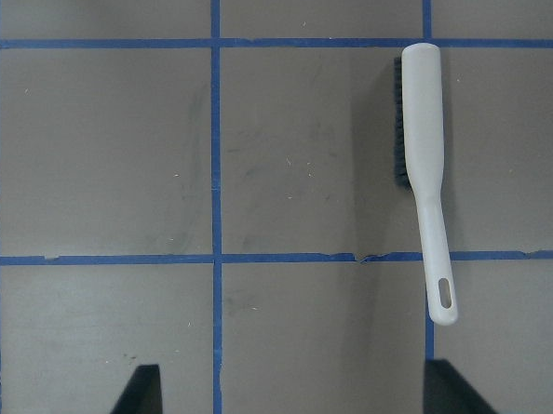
**Question:** Relative to my gripper, is the brush handle at x=421, y=60 on the left or the right? Use a full sentence.
**Answer:** In the photo, the brush handle at x=421, y=60 is found to the right of the gripper.

**Question:** With 13 cm more along my pointing direction, would I still be short of the brush handle at x=421, y=60? Yes or no?
**Answer:** yes

**Question:** vertical offset of the brush handle at x=421, y=60 from the tool axis in the tool frame in centimeters? Use a full sentence.
**Answer:** On the wrist cam picture, the brush handle at x=421, y=60 is away from where the fingers aim, vertically, by 18.2 cm up.

